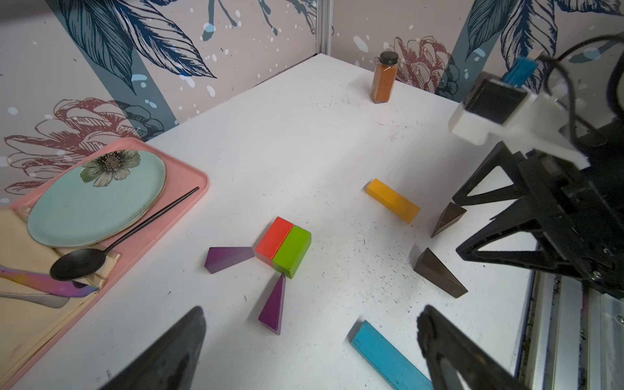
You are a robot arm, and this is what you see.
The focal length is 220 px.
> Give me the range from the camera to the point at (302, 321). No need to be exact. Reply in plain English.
Around 0.28 metres.
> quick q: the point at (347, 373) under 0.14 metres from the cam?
no
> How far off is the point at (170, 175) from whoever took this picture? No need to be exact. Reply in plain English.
It's 0.42 metres away.
